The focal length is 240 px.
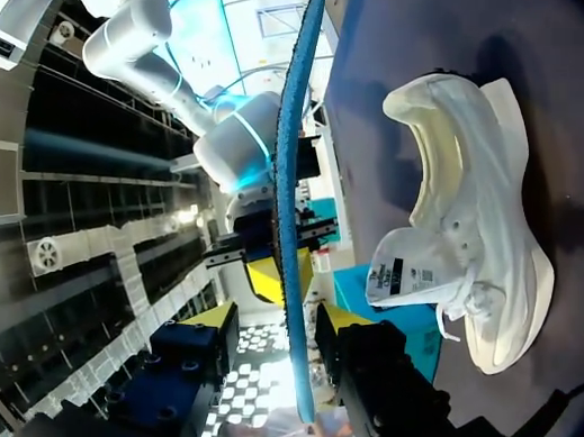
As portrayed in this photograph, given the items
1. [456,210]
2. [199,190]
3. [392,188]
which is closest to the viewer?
[456,210]

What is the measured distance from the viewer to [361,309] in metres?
0.422

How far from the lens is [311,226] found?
23.8cm

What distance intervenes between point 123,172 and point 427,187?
5.924 m

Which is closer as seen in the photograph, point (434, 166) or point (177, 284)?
point (434, 166)

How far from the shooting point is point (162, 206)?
19.062ft

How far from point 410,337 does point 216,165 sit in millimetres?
414

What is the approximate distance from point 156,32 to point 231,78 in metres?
1.582

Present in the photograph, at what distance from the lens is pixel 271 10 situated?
2.280 meters

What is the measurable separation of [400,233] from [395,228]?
1.131 ft

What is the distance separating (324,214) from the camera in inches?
59.91

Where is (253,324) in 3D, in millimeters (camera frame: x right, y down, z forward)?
(-1174, 3355, 6948)

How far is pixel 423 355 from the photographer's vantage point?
0.313m

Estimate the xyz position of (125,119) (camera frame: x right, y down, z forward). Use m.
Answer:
(-3.965, -2.373, 4.317)

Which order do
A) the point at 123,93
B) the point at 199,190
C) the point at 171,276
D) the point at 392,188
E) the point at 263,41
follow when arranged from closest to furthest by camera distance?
the point at 392,188 < the point at 263,41 < the point at 123,93 < the point at 171,276 < the point at 199,190

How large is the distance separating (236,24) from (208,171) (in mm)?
3273

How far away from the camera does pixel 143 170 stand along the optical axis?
16.816 ft

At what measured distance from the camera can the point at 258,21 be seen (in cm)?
238.3

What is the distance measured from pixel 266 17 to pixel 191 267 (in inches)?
262.67

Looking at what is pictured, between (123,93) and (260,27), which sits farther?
(123,93)

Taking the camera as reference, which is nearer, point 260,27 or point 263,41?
point 260,27

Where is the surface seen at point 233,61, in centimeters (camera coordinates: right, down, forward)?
(-44.2, -123.3, 152.6)

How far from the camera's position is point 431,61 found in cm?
21.5
